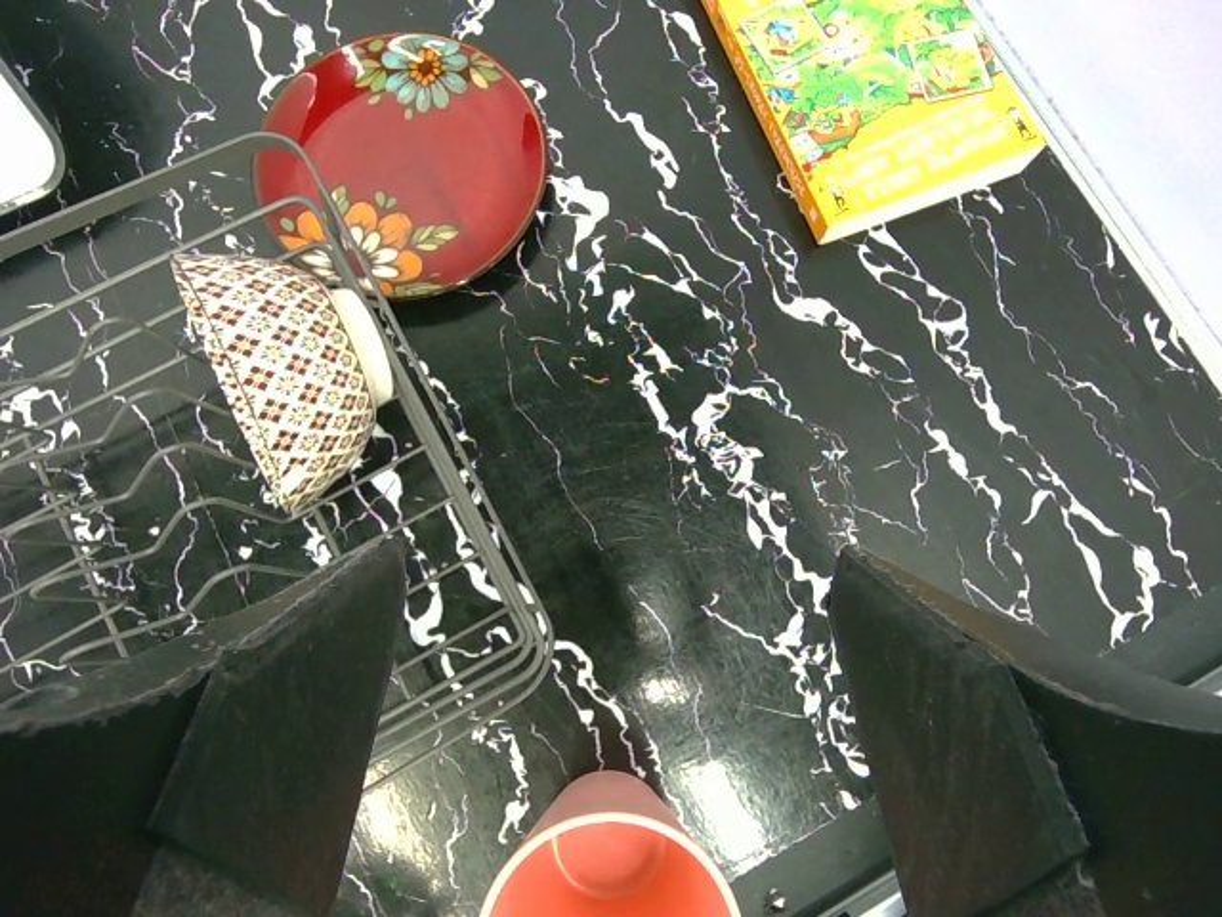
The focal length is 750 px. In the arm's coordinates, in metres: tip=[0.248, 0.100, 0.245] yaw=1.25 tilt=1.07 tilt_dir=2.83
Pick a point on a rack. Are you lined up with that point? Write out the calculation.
Rack: at (142, 530)
Going straight down, the gripper lands at: (625, 597)
Error right in the picture ≈ -0.249 m
Error up in the picture ≈ 0.035 m
Picture right, in the arm's axes = (cos(yaw), sin(yaw)) = (cos(1.25), sin(1.25)) = (0.315, 0.949)
Picture up, in the arm's axes = (-sin(yaw), cos(yaw)) = (-0.949, 0.315)
Move = error right × picture right + error up × picture up = -0.249 × (0.315, 0.949) + 0.035 × (-0.949, 0.315) = (-0.112, -0.225) m
Target = tip + move = (0.248, 0.100) + (-0.112, -0.225) = (0.136, -0.125) m
Distance to move = √((-0.112)² + (-0.225)²) = 0.251 m
Lined up (within 0.02 m)? 0.251 ≥ 0.02, so no
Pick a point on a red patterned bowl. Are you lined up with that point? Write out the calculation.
Red patterned bowl: at (422, 134)
Going straight down, the gripper lands at: (625, 597)
Error right in the picture ≈ -0.111 m
Error up in the picture ≈ 0.256 m
Picture right, in the arm's axes = (cos(yaw), sin(yaw)) = (cos(1.25), sin(1.25)) = (0.315, 0.949)
Picture up, in the arm's axes = (-sin(yaw), cos(yaw)) = (-0.949, 0.315)
Move = error right × picture right + error up × picture up = -0.111 × (0.315, 0.949) + 0.256 × (-0.949, 0.315) = (-0.278, -0.025) m
Target = tip + move = (0.248, 0.100) + (-0.278, -0.025) = (-0.030, 0.075) m
Distance to move = √((-0.278)² + (-0.025)²) = 0.279 m
Lined up (within 0.02 m)? 0.279 ≥ 0.02, so no
